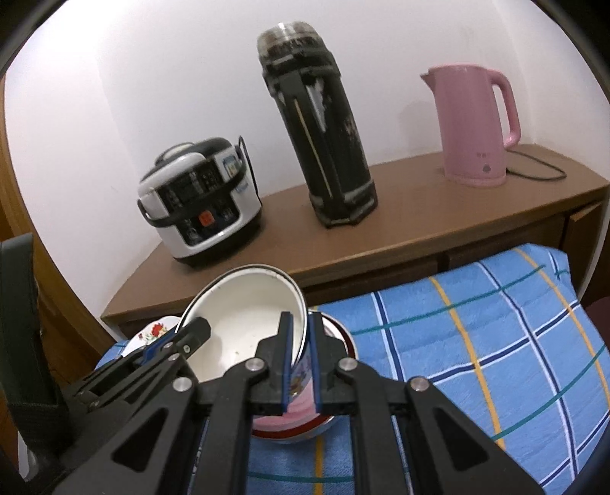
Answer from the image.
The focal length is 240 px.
Q1. How much distance separates the camera from the spot at [491, 308]? (in centimetres) A rough figure will do. Tell me briefly.
A1. 19 cm.

Q2. is the spot at [345, 315] more distant from the lens than the spot at [241, 127]
A2. No.

Q3. The spot at [307, 218] to the spot at [345, 315], how far? (in centimetres) A rough figure will do. Tell me briefly.
A3. My estimate is 21 cm.

Q4. Determine whether the spot at [307, 218] is positioned farther from the camera than the spot at [437, 299].
A4. Yes.

Q5. Which is further into the scene, the spot at [397, 204] or the spot at [251, 351]? Tell me briefly.
A5. The spot at [397, 204], by depth.

Q6. From the spot at [397, 204], how far is the spot at [241, 127]? (in centimetres) A rough figure will do. Tell me briefly.
A6. roughly 45 cm

